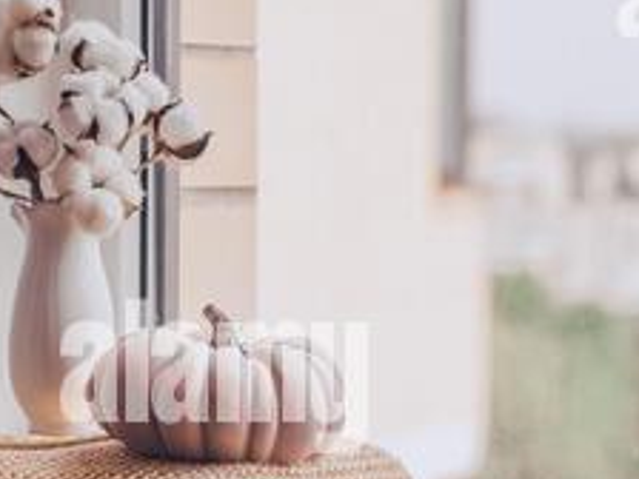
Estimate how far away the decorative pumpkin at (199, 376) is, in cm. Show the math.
Edge pixels: (85, 386), (343, 386)
Actual span ≈ 13.1 cm
Span in the image = 343 − 85 = 258 px
Focal length ≈ 3250 px
Depth = focal length × actual span ÷ span in the image = 3250 × 13.1 ÷ 258 = 165.0 cm
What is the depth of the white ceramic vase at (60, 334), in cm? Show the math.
Edge pixels: (67, 209), (55, 435)
Actual span ≈ 12.5 cm
Span in the image = √((67 − 55)² + (435 − 209)²) = 226 px
Depth = focal length × actual span ÷ span in the image = 3250 × 12.5 ÷ 226 = 179.8 cm
